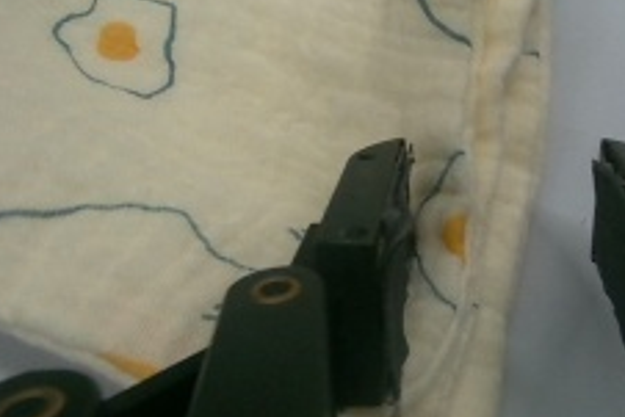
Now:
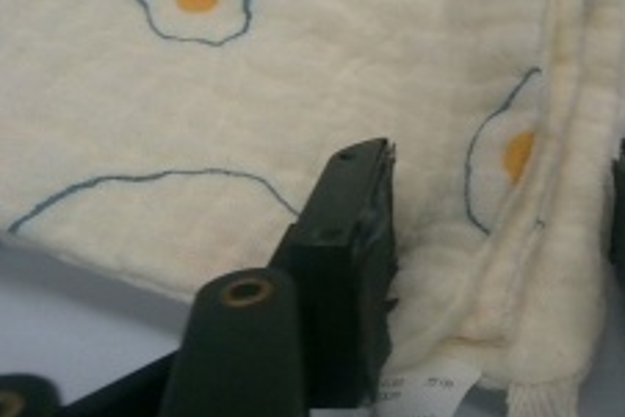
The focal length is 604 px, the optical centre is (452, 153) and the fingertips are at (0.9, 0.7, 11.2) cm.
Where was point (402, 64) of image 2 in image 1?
[328, 125]
